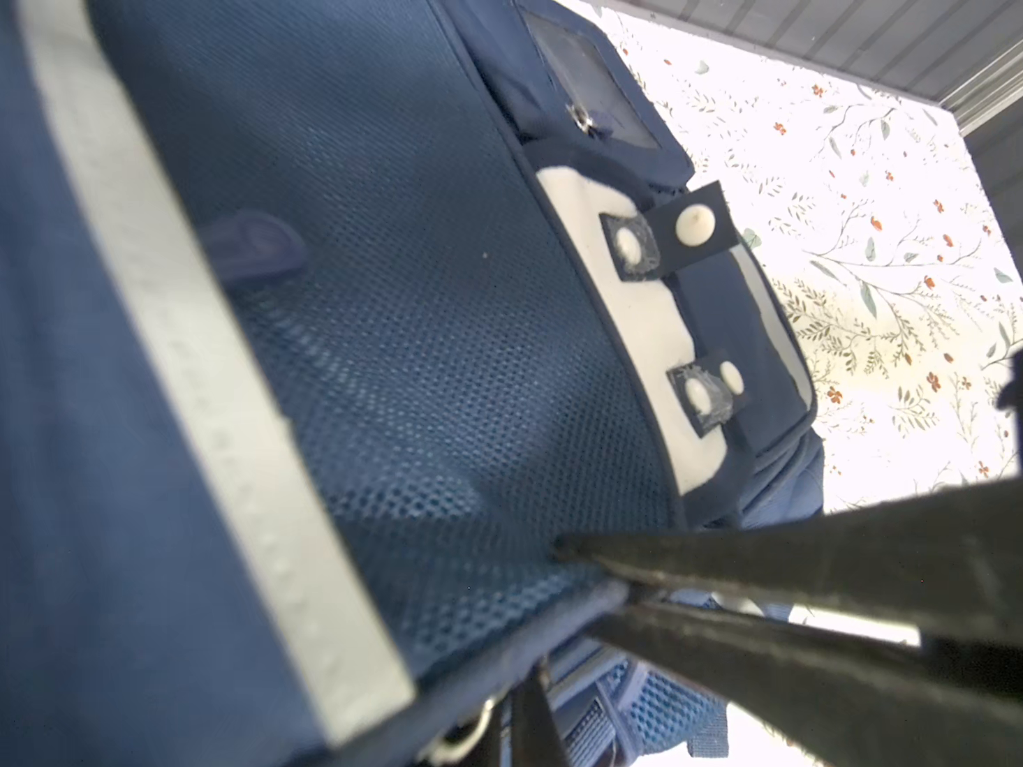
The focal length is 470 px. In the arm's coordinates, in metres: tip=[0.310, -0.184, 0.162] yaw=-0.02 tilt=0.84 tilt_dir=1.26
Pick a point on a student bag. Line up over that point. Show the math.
Student bag: pixel (14, 363)
Where the gripper would land: (402, 631)
Offset right in the image ≈ -0.069 m
Offset up in the image ≈ 0.041 m
Image right, in the arm's axes = (cos(yaw), sin(yaw)) = (cos(-0.02), sin(-0.02)) = (1.000, -0.020)
Image up, in the arm's axes = (-sin(yaw), cos(yaw)) = (0.020, 1.000)
Move = offset right × image right + offset up × image up = -0.069 × (1.000, -0.020) + 0.041 × (0.020, 1.000) = (-0.068, 0.042) m
New position = tip + move = (0.310, -0.184) + (-0.068, 0.042) = (0.242, -0.142) m
Length of the move = √((-0.068)² + 0.042²) = 0.080 m
Lined up before the move (within 0.02 m)? 0.080 ≥ 0.02, so no
